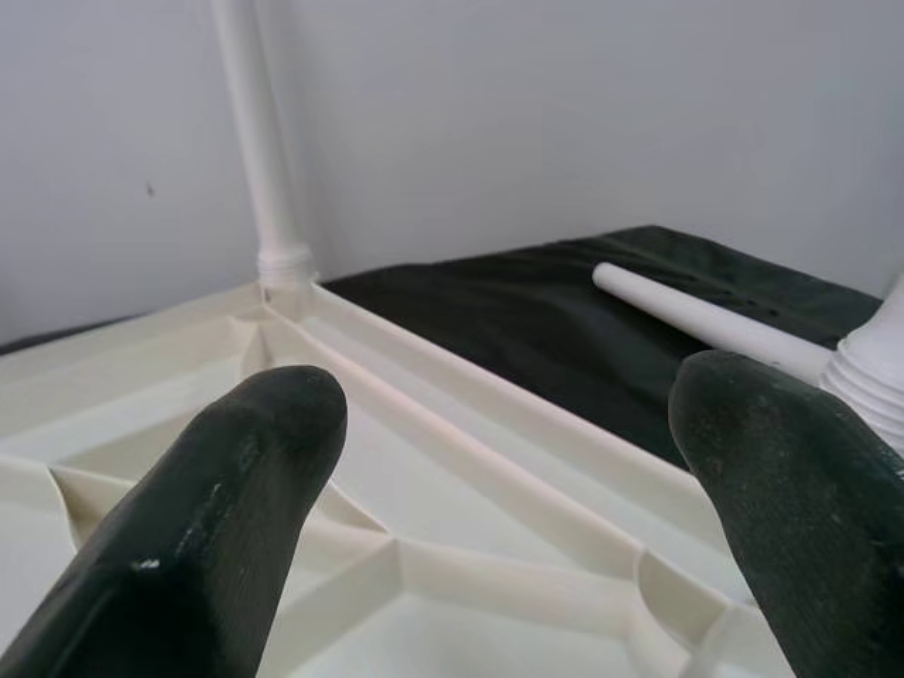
- What's the depth of the spare leg located at (708,321) in this frame? Roughly is fine.
- 44 cm.
- Quick check: the spare leg located at (708,321) wider than 1.3 cm? (yes/no)
- Yes.
- How far from the camera would you say the fitted leg located at (262,141) is? Roughly is fine.
- 47 cm.
- dist the spare leg located at (708,321) to the fitted leg located at (262,141)? Roughly is fine.
- 39 cm.
